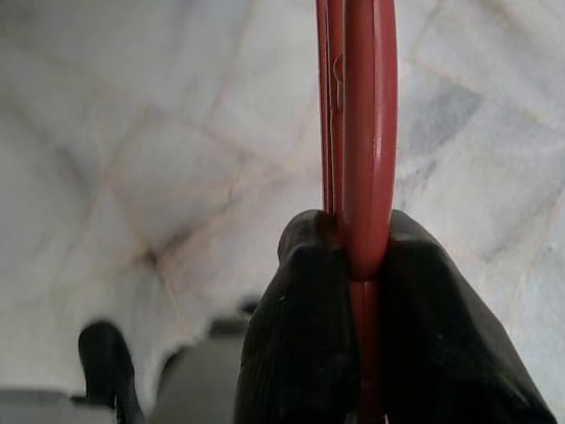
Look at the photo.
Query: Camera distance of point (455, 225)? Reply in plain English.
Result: From the lens, point (455, 225) is about 669 millimeters away.
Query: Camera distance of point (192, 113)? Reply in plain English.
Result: From the lens, point (192, 113) is about 671 millimeters away.
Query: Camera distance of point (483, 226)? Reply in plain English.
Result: From the lens, point (483, 226) is about 672 millimeters away.
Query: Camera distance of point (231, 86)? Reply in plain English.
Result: From the lens, point (231, 86) is about 677 millimeters away.
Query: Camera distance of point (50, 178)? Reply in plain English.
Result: From the lens, point (50, 178) is about 656 millimeters away.
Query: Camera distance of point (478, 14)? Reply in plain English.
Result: From the lens, point (478, 14) is about 707 millimeters away.
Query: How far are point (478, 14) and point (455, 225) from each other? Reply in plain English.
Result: distance from point (478, 14) to point (455, 225) is roughly 370 millimeters
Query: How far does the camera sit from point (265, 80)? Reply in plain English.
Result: The distance from the camera to point (265, 80) is 678 millimeters.
